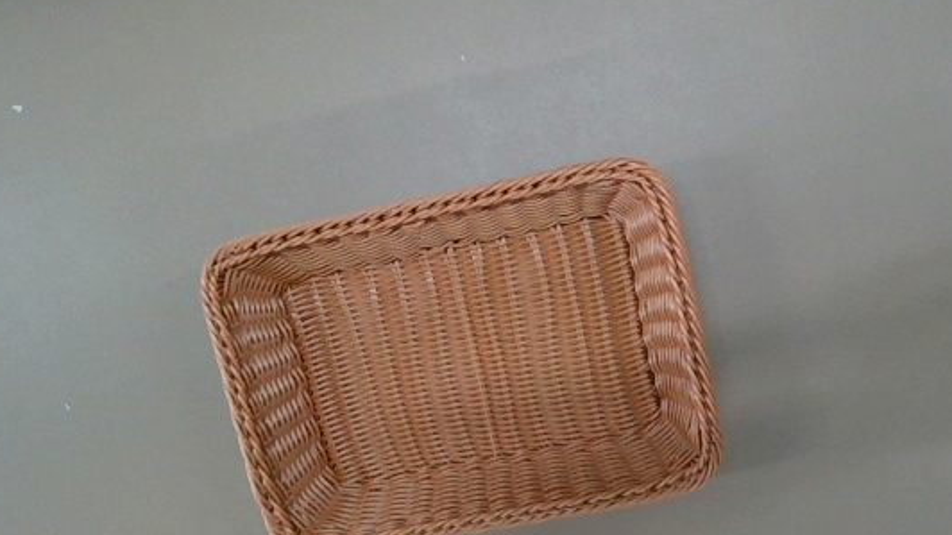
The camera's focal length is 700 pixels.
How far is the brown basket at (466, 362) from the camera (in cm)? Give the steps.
Real size ≈ 33.9 cm
Edge pixels: (233, 415), (697, 314)
Size in the image = √((697 - 233)² + (415 - 314)²) = 475 px
Distance = focal length · real size / size in the image = 700 · 33.9 / 475 = 50.0 cm
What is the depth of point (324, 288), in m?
0.546
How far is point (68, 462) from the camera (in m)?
0.575
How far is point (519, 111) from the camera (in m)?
0.532
